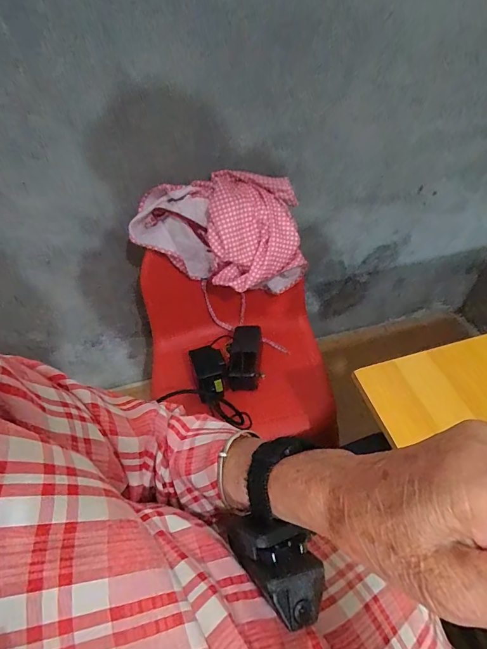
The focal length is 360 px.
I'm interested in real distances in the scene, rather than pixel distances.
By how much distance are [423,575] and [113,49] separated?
0.491 metres

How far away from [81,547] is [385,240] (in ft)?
3.018

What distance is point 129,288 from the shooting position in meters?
0.825

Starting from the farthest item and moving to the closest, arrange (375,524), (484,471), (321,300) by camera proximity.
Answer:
(321,300), (375,524), (484,471)

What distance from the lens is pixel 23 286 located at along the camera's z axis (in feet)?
2.541

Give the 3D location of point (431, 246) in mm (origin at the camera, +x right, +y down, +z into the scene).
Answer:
(491, -205, 953)

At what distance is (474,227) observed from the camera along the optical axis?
0.925 m

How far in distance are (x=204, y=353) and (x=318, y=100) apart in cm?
49.5

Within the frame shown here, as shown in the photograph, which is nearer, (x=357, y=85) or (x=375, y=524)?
(x=375, y=524)

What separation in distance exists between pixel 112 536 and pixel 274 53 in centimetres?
64.0

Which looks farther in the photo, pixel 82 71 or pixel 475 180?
pixel 475 180

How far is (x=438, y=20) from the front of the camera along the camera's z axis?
587 mm

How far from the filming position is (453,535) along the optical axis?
0.421 ft

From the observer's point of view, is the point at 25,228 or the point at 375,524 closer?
the point at 375,524

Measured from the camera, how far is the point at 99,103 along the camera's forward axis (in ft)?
1.708

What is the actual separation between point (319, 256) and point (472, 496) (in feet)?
2.658

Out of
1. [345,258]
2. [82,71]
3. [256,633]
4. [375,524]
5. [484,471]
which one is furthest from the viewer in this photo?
[345,258]

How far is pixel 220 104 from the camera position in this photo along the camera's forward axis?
0.615 m

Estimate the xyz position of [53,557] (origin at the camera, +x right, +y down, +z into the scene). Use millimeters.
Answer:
(-72, 88, 138)

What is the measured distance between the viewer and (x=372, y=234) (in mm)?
884

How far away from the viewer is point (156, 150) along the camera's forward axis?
69.1cm

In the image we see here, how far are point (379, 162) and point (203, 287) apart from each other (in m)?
0.440

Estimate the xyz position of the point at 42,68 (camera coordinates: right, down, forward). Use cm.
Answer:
(-24.7, -31.5, 44.9)
